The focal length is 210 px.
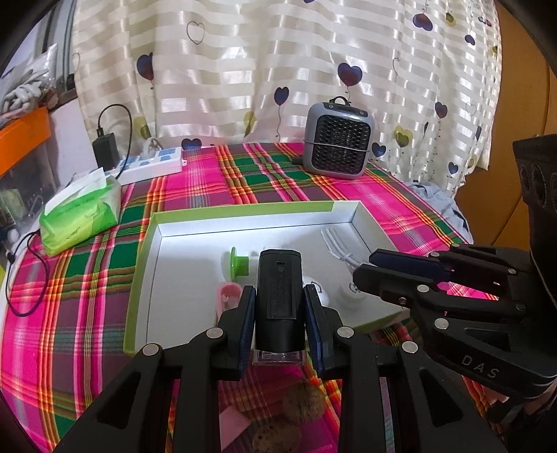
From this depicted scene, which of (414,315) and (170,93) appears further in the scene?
(170,93)

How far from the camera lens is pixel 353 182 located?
0.370 meters

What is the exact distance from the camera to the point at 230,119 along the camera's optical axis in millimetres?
406

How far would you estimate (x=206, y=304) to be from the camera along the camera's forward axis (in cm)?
16.9

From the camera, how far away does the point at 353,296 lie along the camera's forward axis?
0.549 feet

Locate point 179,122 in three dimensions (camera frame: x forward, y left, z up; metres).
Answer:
(0.361, 0.205, 0.235)

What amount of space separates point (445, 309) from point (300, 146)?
477 millimetres

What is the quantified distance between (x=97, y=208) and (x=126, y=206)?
0.207 ft

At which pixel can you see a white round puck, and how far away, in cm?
(350,291), 17.0 cm

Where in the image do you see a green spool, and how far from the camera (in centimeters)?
[238, 263], 18.1 centimeters

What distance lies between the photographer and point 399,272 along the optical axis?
10.9cm

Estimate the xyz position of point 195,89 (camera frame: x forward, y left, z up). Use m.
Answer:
(0.321, 0.161, 0.287)

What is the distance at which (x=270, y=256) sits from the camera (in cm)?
12.3

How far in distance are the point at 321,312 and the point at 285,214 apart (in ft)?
0.522

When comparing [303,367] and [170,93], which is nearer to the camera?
[303,367]

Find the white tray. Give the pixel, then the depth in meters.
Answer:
(362,218), 0.244 meters

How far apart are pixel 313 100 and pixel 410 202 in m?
0.316

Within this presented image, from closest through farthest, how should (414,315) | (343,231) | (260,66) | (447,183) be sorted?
(414,315) → (343,231) → (260,66) → (447,183)

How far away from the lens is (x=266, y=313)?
3.99 inches

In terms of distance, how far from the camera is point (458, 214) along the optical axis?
1.479ft
